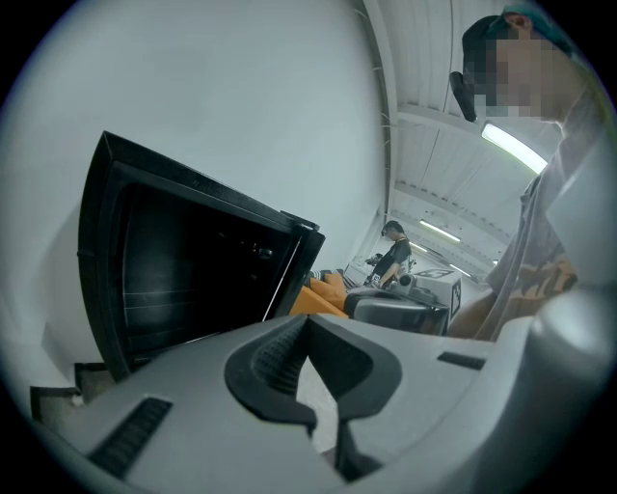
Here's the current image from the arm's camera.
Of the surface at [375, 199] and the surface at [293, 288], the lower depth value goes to the surface at [293, 288].
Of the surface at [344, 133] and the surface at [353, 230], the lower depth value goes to the surface at [344, 133].
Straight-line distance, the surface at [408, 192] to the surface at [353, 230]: 6 feet.
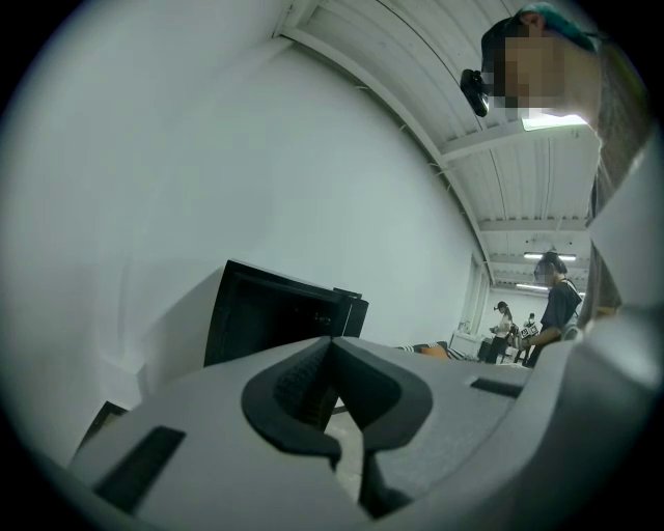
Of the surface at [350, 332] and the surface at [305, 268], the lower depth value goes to the surface at [350, 332].
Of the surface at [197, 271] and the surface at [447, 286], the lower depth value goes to the surface at [197, 271].
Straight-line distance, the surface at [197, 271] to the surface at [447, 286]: 8 feet.
